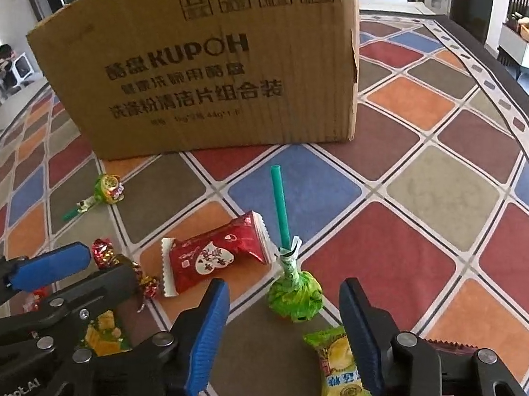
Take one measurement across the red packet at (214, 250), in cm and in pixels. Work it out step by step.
Actual size ≈ 6.2 cm
Edges: (163, 269), (267, 232)
Apparent size = √((267 − 163)² + (269 − 232)²) = 110 px
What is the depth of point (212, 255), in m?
0.143
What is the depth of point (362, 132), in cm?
21.1
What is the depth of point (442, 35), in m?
0.339
